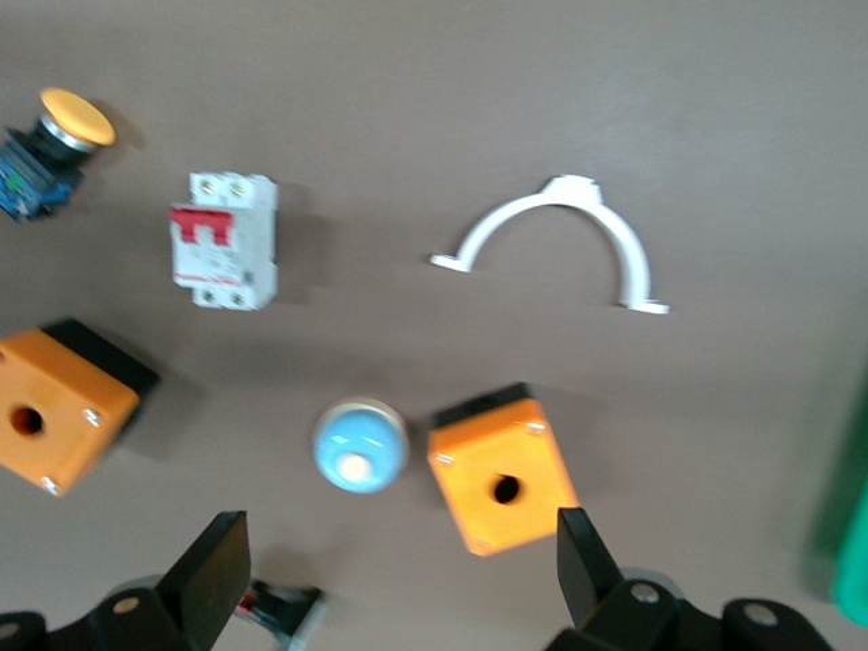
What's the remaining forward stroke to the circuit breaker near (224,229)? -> 12.9 centimeters
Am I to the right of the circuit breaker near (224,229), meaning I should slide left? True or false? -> True
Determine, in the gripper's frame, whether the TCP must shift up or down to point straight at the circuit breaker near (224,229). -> Up
